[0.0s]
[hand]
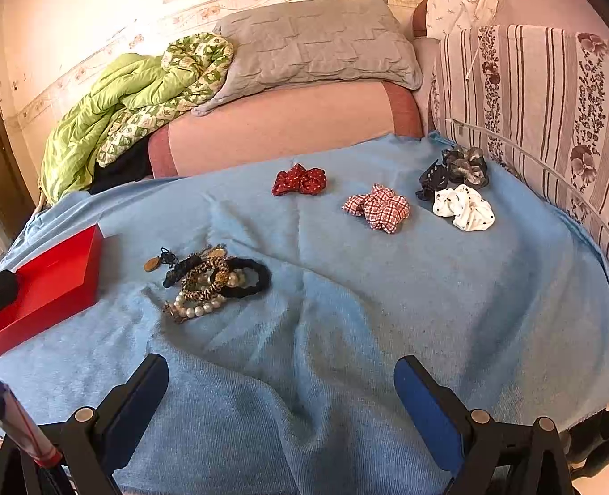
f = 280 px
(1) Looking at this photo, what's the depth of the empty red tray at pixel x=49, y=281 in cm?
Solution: 33.6
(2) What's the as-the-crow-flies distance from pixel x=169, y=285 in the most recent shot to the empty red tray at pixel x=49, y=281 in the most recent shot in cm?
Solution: 31.7
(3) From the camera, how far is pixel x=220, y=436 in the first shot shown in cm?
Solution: 15.0
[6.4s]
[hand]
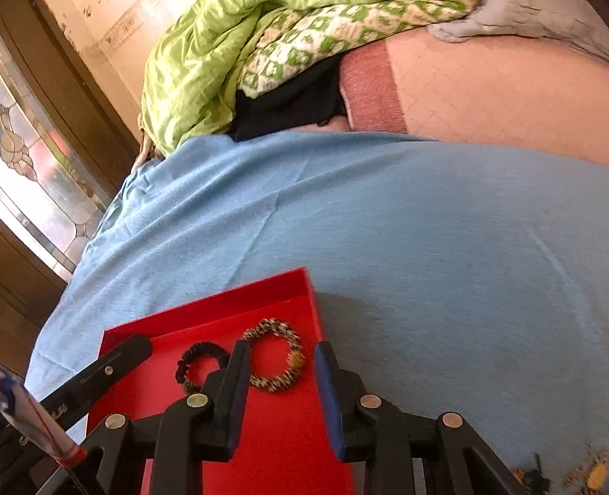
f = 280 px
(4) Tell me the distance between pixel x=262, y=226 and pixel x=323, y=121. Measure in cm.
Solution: 28.4
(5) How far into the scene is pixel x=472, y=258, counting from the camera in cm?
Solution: 21.4
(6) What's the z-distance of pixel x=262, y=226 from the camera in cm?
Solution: 33.0
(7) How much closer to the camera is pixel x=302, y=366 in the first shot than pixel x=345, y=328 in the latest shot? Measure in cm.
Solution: 2.7
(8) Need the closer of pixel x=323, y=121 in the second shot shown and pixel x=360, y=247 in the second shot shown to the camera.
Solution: pixel x=360, y=247 in the second shot shown
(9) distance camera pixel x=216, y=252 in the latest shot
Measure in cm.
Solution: 32.0
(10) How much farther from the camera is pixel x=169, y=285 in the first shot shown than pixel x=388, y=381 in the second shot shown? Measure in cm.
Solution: 10.9
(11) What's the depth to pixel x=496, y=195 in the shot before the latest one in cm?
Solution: 36.4
